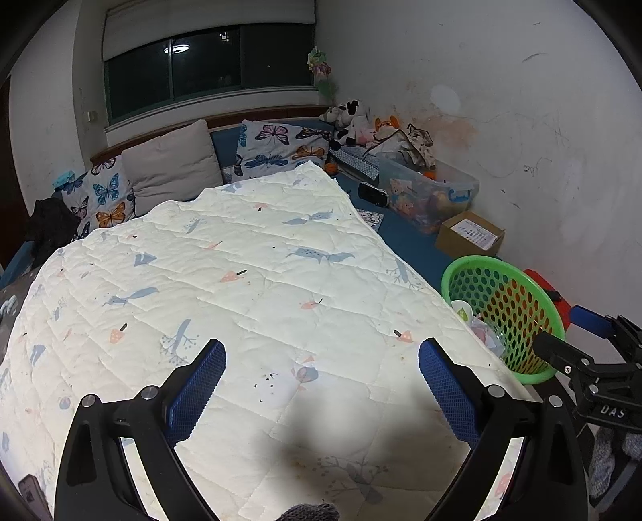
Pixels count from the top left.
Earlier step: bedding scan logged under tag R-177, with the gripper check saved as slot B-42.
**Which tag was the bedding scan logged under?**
Tag R-177

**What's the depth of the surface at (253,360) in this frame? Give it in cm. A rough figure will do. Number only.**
22

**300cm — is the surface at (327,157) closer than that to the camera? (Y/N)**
Y

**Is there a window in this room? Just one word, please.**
Yes

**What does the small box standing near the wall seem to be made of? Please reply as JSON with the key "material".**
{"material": "cardboard"}

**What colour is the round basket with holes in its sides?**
Bright green

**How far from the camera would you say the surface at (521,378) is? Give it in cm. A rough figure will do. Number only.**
22

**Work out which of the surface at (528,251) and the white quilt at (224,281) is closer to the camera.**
white quilt at (224,281)

